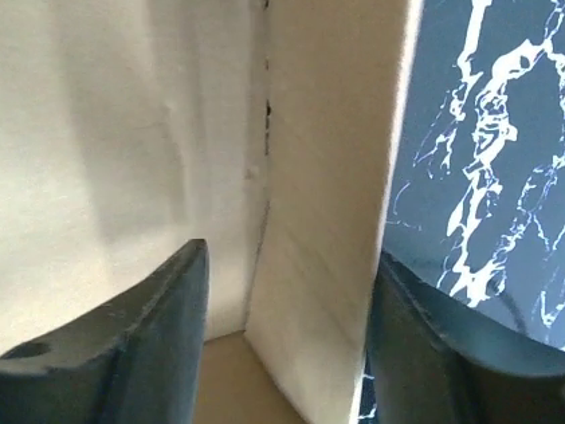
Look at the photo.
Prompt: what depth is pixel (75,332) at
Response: about 3.4 inches

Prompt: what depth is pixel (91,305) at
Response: about 6.5 inches

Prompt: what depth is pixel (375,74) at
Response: about 4.4 inches

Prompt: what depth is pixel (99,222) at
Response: about 6.0 inches

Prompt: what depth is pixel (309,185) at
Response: about 5.8 inches

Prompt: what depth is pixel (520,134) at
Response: about 8.5 inches

